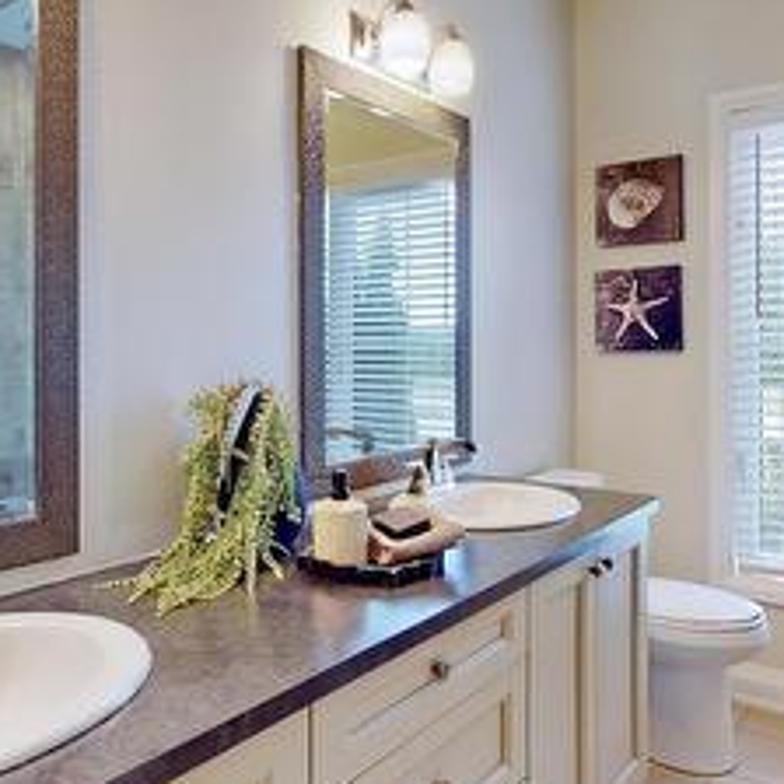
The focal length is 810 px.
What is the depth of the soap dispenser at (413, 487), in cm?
176.7
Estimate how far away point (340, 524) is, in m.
1.43
